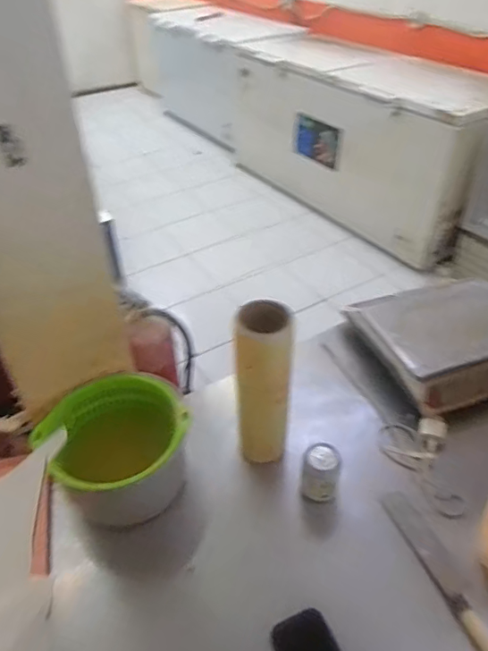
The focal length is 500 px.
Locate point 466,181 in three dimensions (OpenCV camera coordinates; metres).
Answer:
(1.120, -0.728, 2.518)

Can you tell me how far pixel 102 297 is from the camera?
83.1 cm

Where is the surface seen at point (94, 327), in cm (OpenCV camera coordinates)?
(-25.4, 0.4, 84.8)

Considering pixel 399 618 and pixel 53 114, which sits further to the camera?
pixel 399 618

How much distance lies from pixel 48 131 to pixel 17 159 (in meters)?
0.054

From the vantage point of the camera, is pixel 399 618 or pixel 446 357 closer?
pixel 399 618

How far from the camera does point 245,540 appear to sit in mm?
814

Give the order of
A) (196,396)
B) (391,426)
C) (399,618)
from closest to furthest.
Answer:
1. (399,618)
2. (391,426)
3. (196,396)

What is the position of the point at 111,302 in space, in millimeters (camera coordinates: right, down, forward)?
(-224, -39, 844)

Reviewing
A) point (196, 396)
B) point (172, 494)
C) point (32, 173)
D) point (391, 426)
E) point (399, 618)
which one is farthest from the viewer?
point (196, 396)

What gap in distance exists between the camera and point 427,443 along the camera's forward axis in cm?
94.0

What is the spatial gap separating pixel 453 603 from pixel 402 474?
0.706ft

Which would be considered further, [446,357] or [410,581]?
[446,357]

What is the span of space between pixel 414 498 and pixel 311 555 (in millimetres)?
203

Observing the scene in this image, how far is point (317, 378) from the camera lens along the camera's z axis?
1095 mm

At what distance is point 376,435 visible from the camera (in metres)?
0.958

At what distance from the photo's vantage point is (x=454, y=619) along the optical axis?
2.330 feet

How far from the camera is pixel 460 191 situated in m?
2.532

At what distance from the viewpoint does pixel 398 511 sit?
0.829 meters

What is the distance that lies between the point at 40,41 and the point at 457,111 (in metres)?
2.262

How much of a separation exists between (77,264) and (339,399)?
1.932 feet

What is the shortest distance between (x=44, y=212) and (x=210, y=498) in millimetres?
536

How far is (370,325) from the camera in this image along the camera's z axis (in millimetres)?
1057
